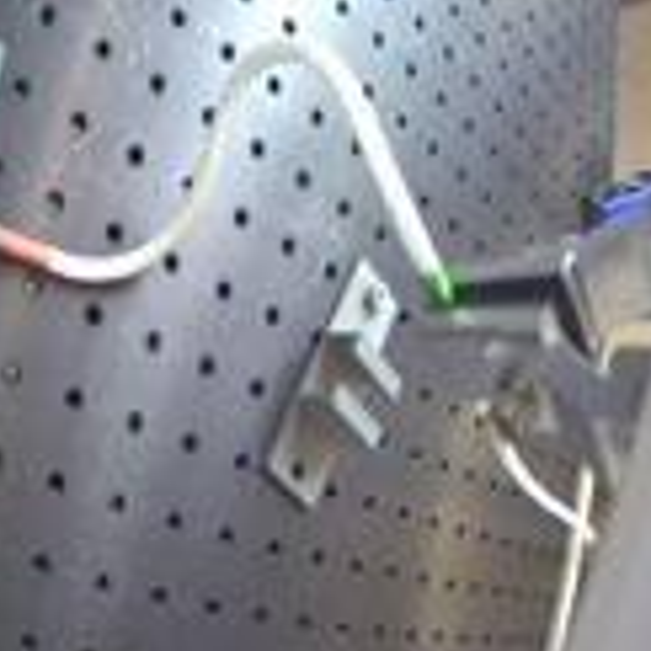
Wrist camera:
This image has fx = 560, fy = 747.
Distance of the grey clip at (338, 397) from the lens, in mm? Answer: I'd say 225 mm.
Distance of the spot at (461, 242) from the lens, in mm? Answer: I'd say 312 mm.
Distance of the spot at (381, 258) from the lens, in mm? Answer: I'd say 277 mm.
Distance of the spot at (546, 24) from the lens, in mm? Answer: I'd say 374 mm.
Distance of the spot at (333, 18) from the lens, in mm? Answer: I'd say 259 mm.
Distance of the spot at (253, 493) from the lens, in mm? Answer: I'd say 235 mm.
